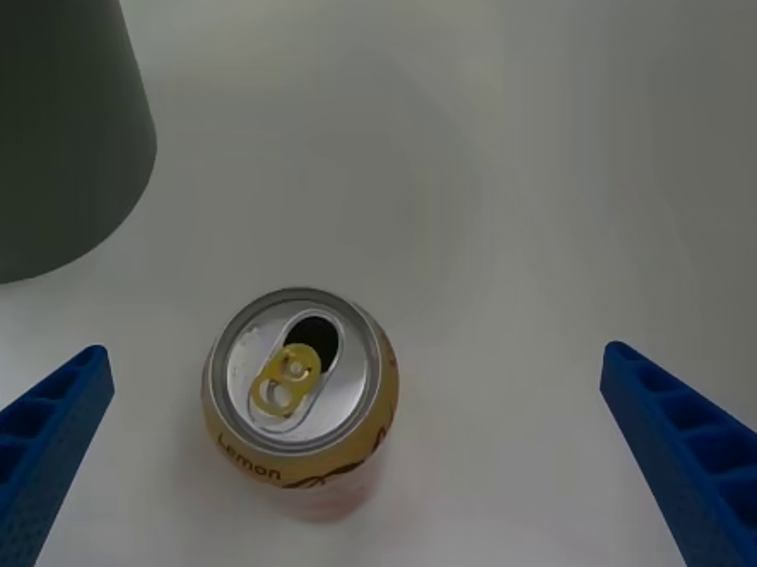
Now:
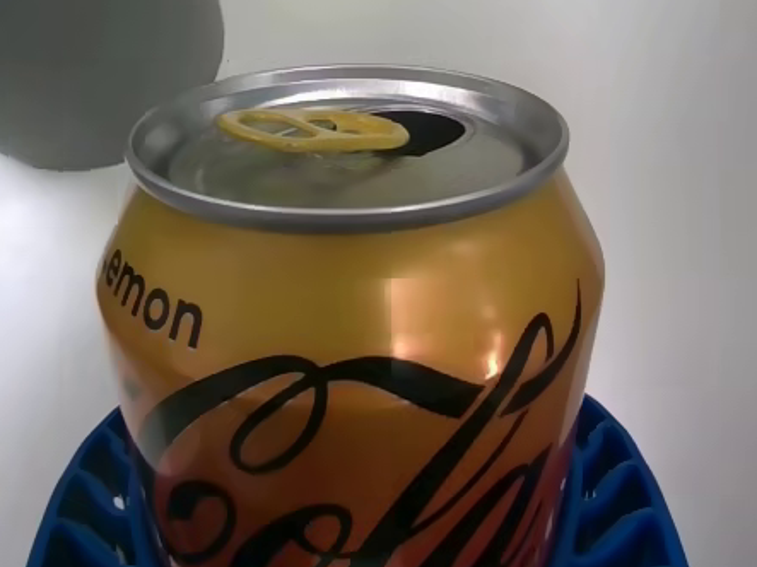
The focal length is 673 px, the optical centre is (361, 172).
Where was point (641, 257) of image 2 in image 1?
[589, 246]
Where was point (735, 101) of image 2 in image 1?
[631, 101]
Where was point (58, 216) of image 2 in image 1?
[5, 325]
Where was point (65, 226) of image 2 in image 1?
[13, 334]
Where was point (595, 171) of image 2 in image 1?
[525, 181]
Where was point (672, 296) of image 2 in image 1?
[628, 276]
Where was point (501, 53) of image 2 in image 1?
[414, 100]
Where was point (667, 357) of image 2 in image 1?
[641, 333]
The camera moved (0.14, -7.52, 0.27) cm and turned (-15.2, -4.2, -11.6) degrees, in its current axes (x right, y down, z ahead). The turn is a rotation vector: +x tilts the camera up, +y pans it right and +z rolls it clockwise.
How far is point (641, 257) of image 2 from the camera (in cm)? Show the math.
Same point in image 1: (589, 246)
Lens distortion: small
With the camera's turn undone = (589, 246) rotated by (15.2, 4.2, 11.6) degrees = (643, 118)
Parallax in y = 118 - 257 = -139 px
Pixels from centre = 118 - 172 = -54 px
Depth = (focal length × move down - pixels from centre × move ahead) / parallax = (673 × (-7.52) - (-54) × 0.27) / (-139) = (-5060.96 - (-14.58)) / (-139) = -5046.38 / (-139) = 36.3 cm
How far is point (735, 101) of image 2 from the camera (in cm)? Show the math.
Same point in image 1: (631, 101)
Lens distortion: small
With the camera's turn undone = (631, 101) rotated by (15.2, 4.2, 11.6) degrees = (736, -26)
Parallax in y = -26 - 101 = -127 px
Pixels from centre = -26 - 172 = -198 px
Depth = (focal length × move down - pixels from centre × move ahead) / parallax = (673 × (-7.52) - (-198) × 0.27) / (-127) = (-5060.96 - (-53.46)) / (-127) = -5007.5 / (-127) = 39.4 cm
